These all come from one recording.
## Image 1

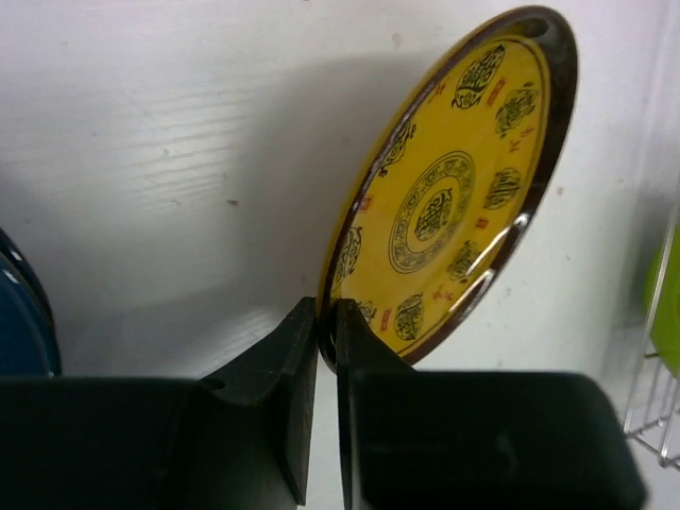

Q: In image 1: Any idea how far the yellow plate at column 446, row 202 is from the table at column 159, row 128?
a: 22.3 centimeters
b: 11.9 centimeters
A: b
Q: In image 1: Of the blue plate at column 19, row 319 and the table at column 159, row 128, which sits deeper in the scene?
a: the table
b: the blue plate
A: a
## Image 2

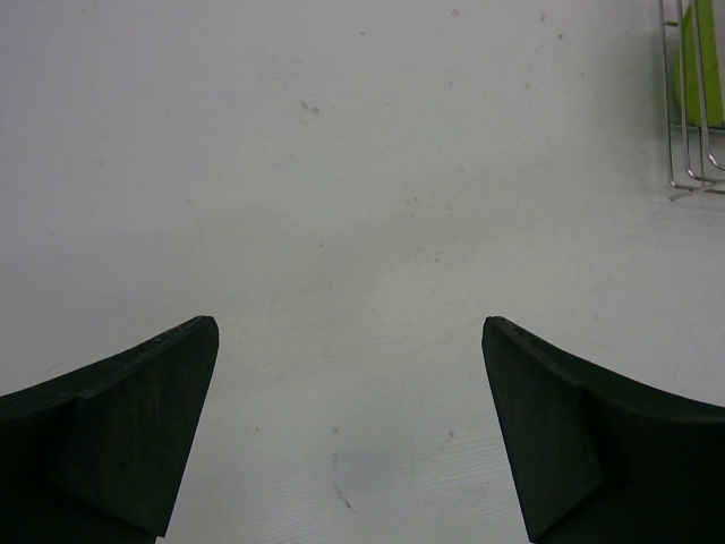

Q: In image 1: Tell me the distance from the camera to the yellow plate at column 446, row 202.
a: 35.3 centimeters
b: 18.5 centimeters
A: b
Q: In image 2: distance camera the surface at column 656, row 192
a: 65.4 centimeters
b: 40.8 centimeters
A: b
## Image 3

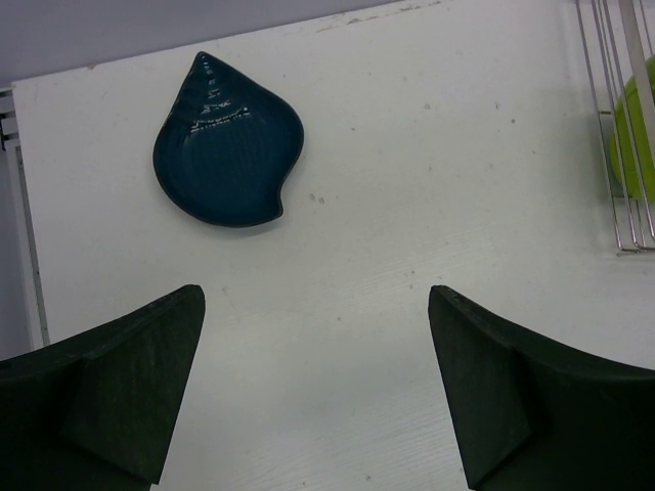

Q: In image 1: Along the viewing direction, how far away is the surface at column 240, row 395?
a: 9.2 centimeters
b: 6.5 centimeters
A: b
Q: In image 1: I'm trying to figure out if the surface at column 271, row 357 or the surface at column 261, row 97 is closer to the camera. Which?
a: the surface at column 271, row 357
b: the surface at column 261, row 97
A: a
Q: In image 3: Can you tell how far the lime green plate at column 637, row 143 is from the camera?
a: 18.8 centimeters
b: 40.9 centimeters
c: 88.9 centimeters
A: b
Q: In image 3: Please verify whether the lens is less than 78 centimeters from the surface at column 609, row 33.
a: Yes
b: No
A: a
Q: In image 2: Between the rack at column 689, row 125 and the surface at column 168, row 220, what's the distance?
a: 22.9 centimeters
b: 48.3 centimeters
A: b
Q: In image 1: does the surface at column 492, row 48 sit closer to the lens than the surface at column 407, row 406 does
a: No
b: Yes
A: a
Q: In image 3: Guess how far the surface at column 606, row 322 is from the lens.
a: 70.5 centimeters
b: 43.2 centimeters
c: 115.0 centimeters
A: b
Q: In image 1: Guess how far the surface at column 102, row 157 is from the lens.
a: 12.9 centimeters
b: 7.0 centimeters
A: a
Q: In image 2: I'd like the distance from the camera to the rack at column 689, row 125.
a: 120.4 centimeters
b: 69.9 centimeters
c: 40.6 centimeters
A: c
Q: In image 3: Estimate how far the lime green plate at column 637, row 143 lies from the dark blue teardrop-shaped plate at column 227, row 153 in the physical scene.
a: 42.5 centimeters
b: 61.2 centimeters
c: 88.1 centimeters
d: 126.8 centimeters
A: a
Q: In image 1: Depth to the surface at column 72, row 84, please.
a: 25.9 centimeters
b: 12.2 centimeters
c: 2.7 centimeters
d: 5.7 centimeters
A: b
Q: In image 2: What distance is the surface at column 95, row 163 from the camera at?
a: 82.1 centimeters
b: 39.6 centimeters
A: b
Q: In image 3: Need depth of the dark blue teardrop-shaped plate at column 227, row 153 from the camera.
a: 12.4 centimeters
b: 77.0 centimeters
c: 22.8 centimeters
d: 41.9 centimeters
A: d
